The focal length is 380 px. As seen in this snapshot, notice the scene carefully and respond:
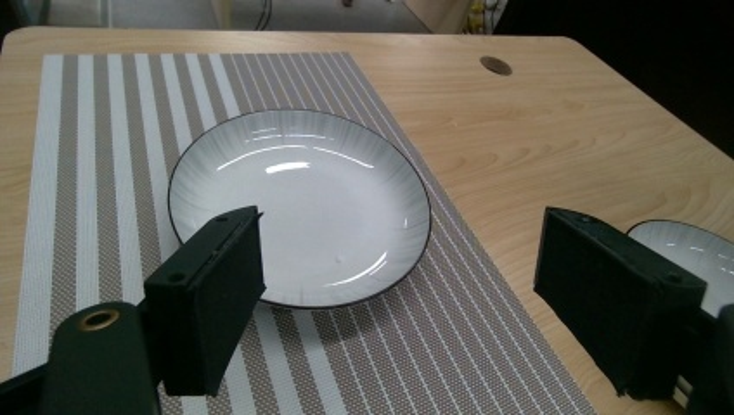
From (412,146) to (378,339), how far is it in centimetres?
20.0

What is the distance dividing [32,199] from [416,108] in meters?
0.339

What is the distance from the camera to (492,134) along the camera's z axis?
1.374 ft

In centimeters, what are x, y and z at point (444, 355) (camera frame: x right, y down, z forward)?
(4.9, 9.5, 24.1)

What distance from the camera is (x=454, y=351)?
0.801 feet

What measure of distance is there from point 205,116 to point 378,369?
253 millimetres

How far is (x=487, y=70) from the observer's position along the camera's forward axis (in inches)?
20.37

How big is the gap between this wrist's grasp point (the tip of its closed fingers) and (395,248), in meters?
0.157

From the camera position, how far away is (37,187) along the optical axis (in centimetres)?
24.9

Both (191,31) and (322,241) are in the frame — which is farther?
(191,31)

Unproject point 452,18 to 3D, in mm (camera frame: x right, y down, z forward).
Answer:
(457, -1016, 2001)

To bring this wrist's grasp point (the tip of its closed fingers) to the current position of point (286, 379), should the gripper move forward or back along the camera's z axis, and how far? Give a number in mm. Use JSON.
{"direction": "forward", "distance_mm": 97}

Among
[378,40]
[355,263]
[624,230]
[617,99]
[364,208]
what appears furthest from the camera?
[617,99]

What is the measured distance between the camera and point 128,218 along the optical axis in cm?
25.0

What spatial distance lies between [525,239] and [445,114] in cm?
16.9

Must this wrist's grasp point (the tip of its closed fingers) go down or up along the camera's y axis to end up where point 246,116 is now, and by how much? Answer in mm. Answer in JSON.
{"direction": "up", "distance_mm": 79}

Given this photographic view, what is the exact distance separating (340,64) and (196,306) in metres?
0.413

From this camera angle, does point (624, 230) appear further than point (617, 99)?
No

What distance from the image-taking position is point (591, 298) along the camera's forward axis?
0.079 metres

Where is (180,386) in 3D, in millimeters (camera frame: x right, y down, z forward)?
(-34, 33, 68)

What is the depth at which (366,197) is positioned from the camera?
303mm

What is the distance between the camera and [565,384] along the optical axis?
0.812ft

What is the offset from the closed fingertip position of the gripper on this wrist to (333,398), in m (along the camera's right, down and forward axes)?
(-0.029, 0.100, 0.096)

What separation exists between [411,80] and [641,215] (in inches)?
11.42

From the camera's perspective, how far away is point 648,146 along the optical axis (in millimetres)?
487

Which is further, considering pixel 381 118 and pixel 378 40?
pixel 378 40

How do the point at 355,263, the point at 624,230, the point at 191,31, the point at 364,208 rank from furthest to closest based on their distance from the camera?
the point at 191,31 → the point at 624,230 → the point at 364,208 → the point at 355,263
